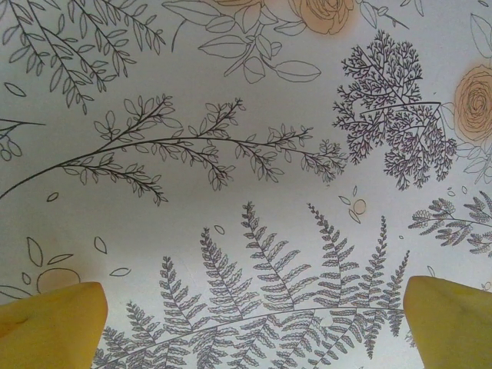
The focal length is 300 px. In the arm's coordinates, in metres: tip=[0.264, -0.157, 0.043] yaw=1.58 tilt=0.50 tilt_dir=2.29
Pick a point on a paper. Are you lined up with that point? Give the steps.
Paper: at (251, 165)
Spot straight below the gripper: (225, 260)
Offset right in the image ≈ 0.011 m
Offset up in the image ≈ 0.038 m
Image right, in the arm's axes = (cos(yaw), sin(yaw)) = (cos(1.58), sin(1.58)) = (-0.009, 1.000)
Image up, in the arm's axes = (-sin(yaw), cos(yaw)) = (-1.000, -0.009)
Move = offset right * image right + offset up * image up = 0.011 * (-0.009, 1.000) + 0.038 * (-1.000, -0.009) = (-0.038, 0.011) m
New position = tip + move = (0.264, -0.157) + (-0.038, 0.011) = (0.226, -0.146) m
Distance to move = sqrt((-0.038)^2 + 0.011^2) = 0.040 m
Lined up (within 0.02 m)? 0.040 >= 0.02, so no
